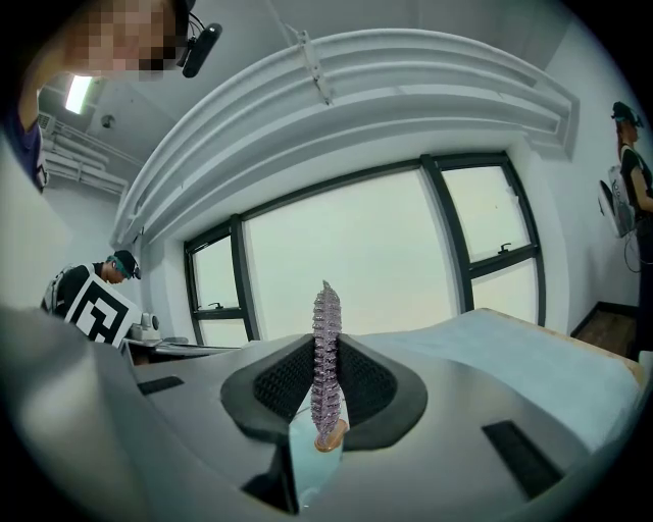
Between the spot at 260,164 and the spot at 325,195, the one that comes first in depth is the spot at 260,164.
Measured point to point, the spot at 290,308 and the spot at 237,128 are 135.2 cm apart.
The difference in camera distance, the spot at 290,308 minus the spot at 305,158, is 34.7 cm.
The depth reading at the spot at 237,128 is 69.8 cm.
